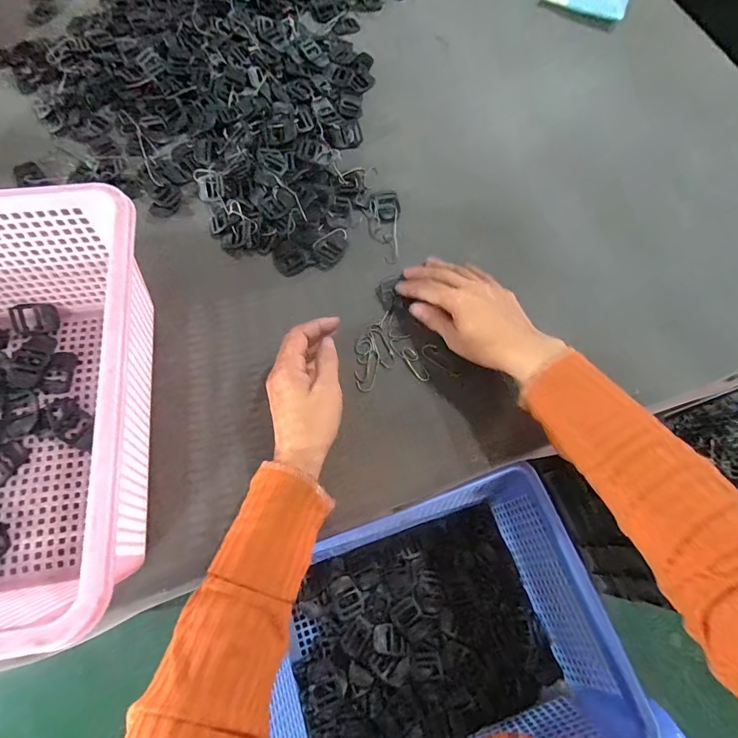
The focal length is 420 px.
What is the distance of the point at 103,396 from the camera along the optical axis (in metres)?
0.262

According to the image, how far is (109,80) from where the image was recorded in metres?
0.531

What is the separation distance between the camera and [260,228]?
0.447m

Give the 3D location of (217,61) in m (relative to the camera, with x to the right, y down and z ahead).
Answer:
(-0.189, -0.385, 0.531)

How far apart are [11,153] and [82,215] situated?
359 mm

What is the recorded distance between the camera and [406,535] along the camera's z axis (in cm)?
46.3

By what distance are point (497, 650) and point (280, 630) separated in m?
0.256

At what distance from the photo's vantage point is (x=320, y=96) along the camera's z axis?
0.533m

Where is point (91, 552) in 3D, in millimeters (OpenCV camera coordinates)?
(-150, 99, 230)

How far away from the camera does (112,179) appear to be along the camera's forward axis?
0.484 meters

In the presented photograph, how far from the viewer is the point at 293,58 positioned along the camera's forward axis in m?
0.555

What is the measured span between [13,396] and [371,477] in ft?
1.097

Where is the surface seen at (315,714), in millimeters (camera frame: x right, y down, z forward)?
(-52, 331, 406)

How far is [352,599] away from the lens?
440 mm

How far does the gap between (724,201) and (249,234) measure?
1.868ft

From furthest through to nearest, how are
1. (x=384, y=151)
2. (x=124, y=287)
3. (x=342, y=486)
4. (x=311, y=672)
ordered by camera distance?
(x=384, y=151)
(x=311, y=672)
(x=342, y=486)
(x=124, y=287)

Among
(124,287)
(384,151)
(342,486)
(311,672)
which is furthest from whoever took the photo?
(384,151)

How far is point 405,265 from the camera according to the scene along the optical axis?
0.461m

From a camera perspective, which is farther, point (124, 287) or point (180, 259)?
point (180, 259)

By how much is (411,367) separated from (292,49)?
1.521 ft

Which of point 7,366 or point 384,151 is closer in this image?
point 7,366

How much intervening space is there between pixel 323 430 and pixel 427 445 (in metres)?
0.112

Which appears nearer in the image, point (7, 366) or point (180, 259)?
point (7, 366)
